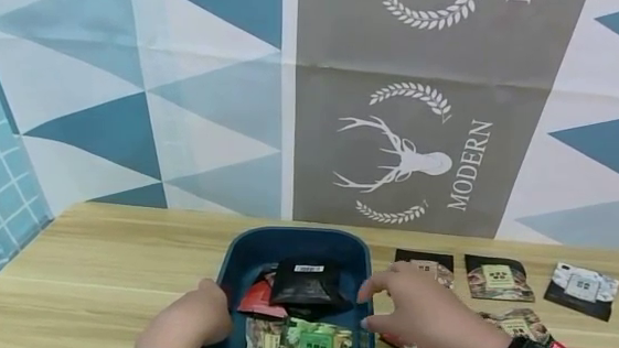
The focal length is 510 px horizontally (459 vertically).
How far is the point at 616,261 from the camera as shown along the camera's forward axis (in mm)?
670

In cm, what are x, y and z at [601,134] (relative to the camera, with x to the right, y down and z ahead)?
(35.7, -5.3, 60.9)

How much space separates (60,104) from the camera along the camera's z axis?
0.686 metres

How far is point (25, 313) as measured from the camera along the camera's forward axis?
0.571 m

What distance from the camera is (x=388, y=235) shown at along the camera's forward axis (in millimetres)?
742

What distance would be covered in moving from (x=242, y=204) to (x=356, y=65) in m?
0.286

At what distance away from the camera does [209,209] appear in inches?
30.28

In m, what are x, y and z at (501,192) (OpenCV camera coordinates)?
(0.263, 0.028, 0.681)

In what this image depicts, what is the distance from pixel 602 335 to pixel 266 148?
1.585ft

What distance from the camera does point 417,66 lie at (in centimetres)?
60.0

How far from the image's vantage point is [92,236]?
714 mm

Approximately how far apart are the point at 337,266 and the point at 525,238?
28.6 centimetres

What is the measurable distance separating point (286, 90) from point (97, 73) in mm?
231

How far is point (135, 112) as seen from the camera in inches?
33.33

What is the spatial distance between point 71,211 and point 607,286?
0.745 meters

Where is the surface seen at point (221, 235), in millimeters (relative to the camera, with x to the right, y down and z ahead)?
(-121, 96, 714)

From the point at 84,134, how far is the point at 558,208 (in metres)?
0.716

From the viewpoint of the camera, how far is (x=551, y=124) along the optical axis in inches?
24.15
